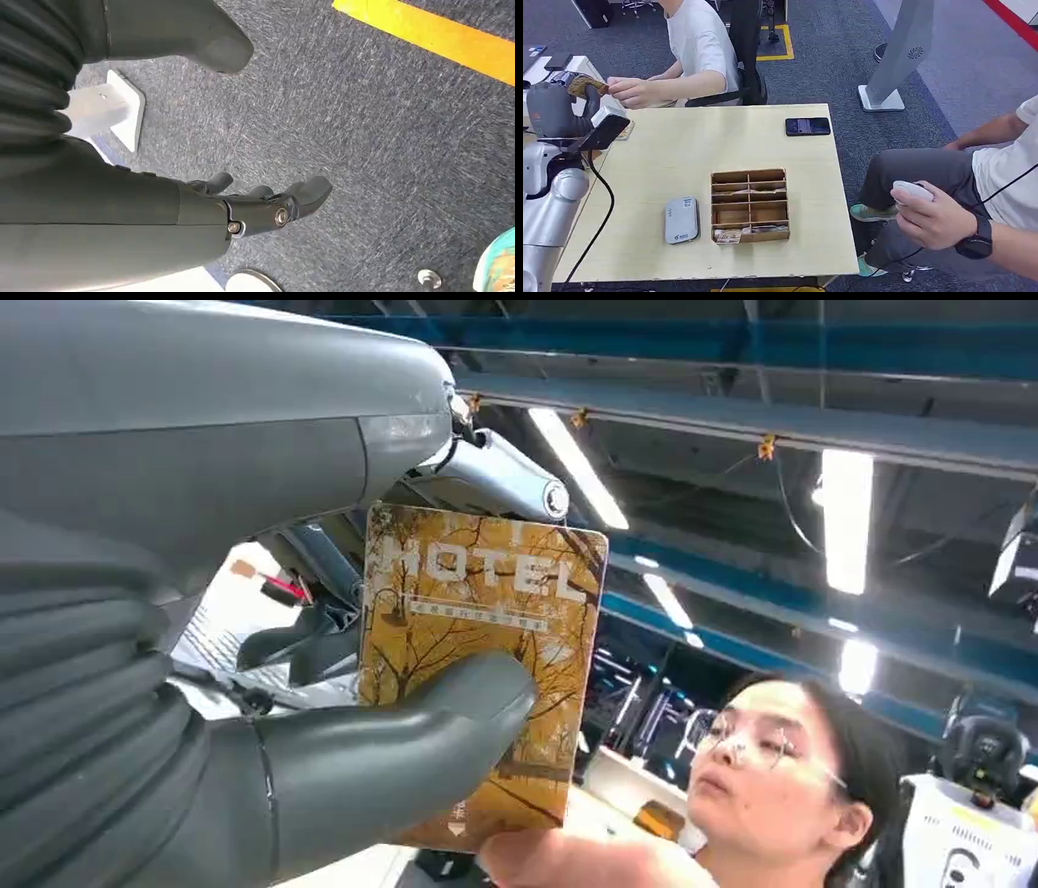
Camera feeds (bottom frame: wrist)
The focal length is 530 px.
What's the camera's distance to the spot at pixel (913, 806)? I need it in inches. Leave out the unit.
54.5

